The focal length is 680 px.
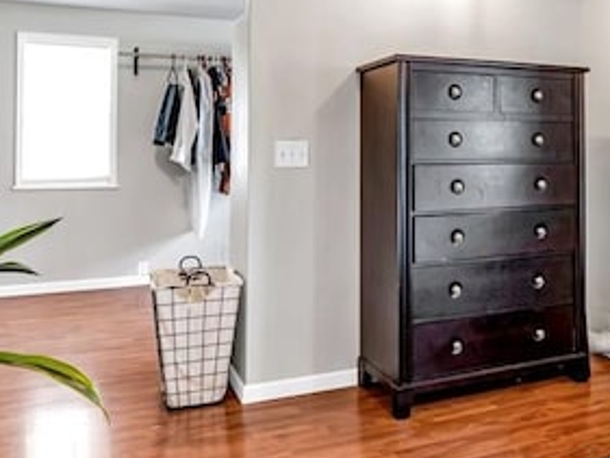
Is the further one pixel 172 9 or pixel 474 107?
pixel 172 9

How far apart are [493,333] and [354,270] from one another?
733mm

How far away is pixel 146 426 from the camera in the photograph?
3.11 metres

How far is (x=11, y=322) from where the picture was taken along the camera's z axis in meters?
4.95

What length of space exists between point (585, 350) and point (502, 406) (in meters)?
0.54

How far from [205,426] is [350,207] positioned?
1.11m

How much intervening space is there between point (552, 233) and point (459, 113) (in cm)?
74

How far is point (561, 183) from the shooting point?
3.03m

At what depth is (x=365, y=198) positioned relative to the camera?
127 inches

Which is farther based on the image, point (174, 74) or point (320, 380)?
point (174, 74)

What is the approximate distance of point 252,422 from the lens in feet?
10.1

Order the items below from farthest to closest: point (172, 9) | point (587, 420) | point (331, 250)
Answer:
1. point (172, 9)
2. point (331, 250)
3. point (587, 420)

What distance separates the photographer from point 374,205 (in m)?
3.13

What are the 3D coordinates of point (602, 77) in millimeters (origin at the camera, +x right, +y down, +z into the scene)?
(1617, -820, 3415)

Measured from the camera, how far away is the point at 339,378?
3369 millimetres

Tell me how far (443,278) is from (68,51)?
4.02 metres

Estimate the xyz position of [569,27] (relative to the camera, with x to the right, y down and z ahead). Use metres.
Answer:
(1.47, -1.13, 3.51)

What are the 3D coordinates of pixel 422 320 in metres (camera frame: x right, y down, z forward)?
(0.51, 0.39, 2.92)

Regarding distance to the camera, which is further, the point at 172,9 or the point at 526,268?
the point at 172,9

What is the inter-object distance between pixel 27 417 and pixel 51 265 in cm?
264

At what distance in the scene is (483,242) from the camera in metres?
2.97

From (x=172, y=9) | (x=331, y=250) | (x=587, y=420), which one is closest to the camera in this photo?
(x=587, y=420)

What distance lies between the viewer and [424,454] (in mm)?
2620
